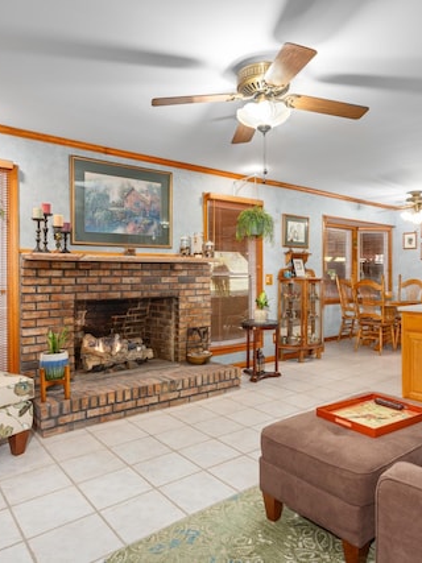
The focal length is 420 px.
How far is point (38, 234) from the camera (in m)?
3.409
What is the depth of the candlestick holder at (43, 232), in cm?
344.5
